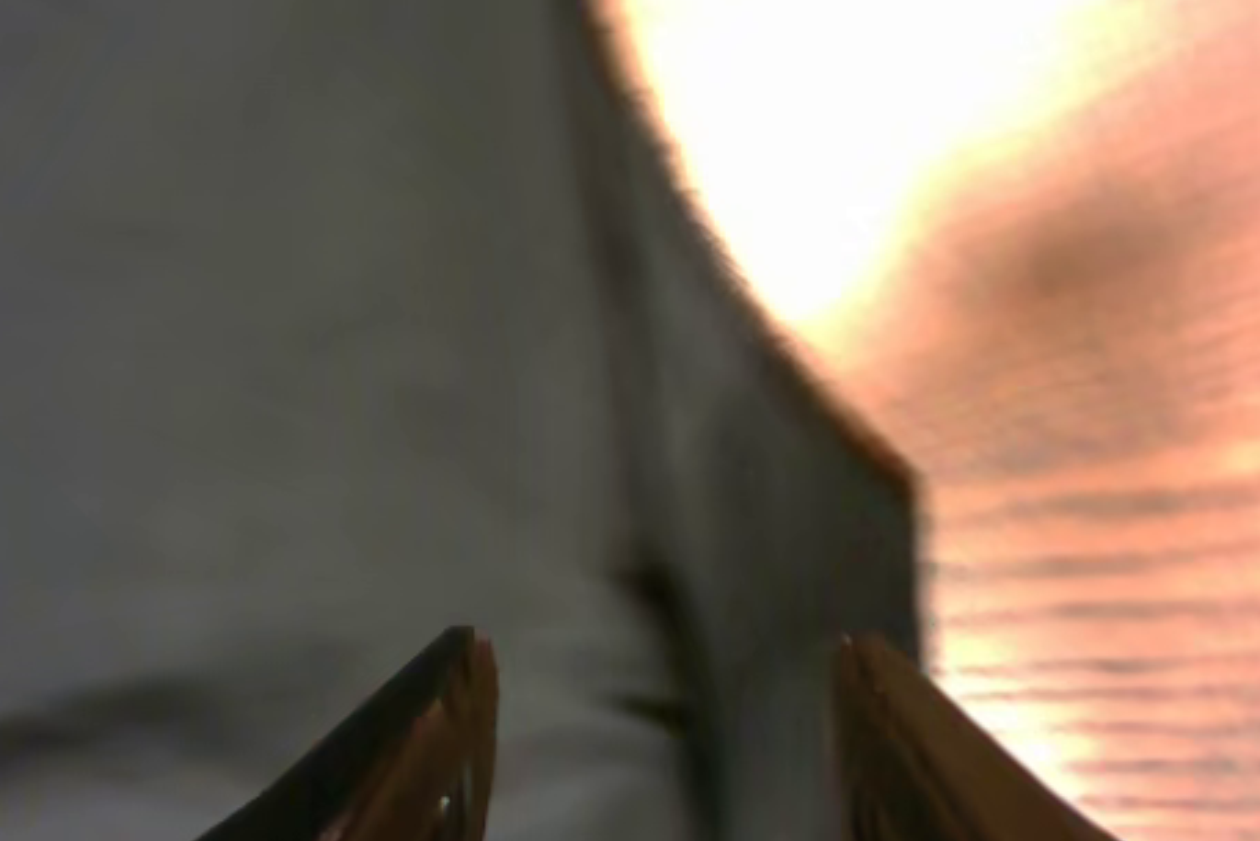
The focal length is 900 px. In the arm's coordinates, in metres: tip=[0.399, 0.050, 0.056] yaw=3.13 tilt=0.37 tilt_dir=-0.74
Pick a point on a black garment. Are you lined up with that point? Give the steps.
Black garment: pixel (288, 376)
Where the gripper would land: (768, 474)
Gap right in the image ≈ -0.105 m
Gap up in the image ≈ 0.011 m
Image right, in the arm's axes = (cos(yaw), sin(yaw)) = (cos(3.13), sin(3.13)) = (-1.000, 0.012)
Image up, in the arm's axes = (-sin(yaw), cos(yaw)) = (-0.012, -1.000)
Move = gap right × image right + gap up × image up = -0.105 × (-1.000, 0.012) + 0.011 × (-0.012, -1.000) = (0.105, -0.012) m
New position = tip + move = (0.399, 0.050) + (0.105, -0.012) = (0.504, 0.038) m
Distance to move = √(0.105² + (-0.012)²) = 0.106 m
Lined up (within 0.02 m)? 0.106 ≥ 0.02, so no
